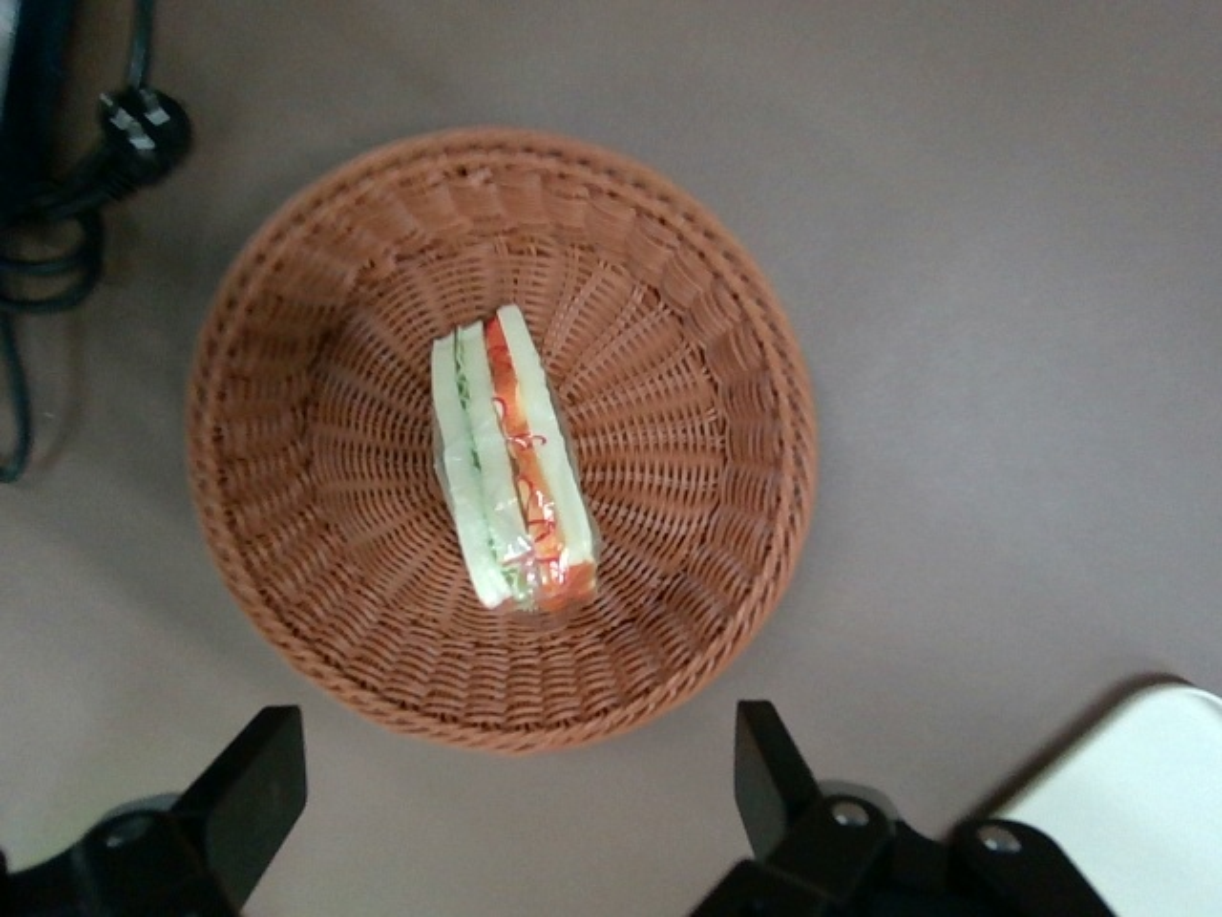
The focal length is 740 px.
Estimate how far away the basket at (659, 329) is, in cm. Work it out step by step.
Physical size ≈ 29.1 cm
Edges: (276, 214), (725, 664)
Apparent size = √((725 − 276)² + (664 − 214)²) = 636 px
Depth = focal length × physical size / apparent size = 740 × 29.1 / 636 = 33.9 cm
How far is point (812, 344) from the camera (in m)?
0.378
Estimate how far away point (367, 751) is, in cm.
43.7
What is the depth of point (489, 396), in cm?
34.9
